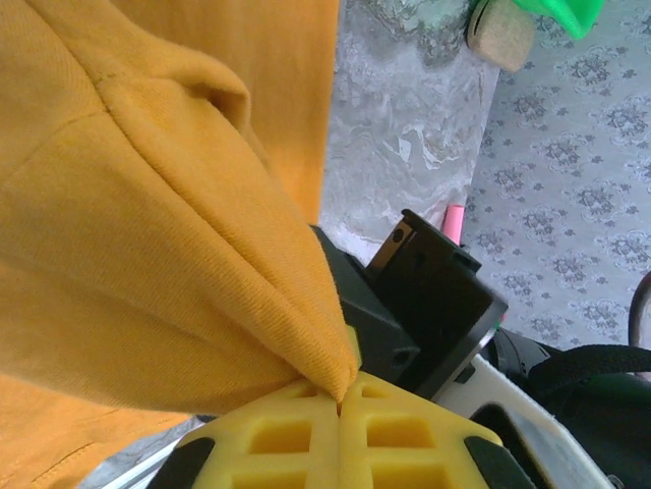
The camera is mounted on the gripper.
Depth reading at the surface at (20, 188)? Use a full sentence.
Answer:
Looking through the camera, the surface at (20, 188) is about 69 mm away.
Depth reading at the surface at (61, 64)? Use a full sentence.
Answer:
Looking through the camera, the surface at (61, 64) is about 72 mm away.
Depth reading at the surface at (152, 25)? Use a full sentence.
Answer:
Looking through the camera, the surface at (152, 25) is about 184 mm away.
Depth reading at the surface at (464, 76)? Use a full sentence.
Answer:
Looking through the camera, the surface at (464, 76) is about 469 mm away.
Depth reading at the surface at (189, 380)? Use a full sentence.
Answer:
Looking through the camera, the surface at (189, 380) is about 89 mm away.
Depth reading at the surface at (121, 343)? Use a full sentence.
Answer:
Looking through the camera, the surface at (121, 343) is about 88 mm away.
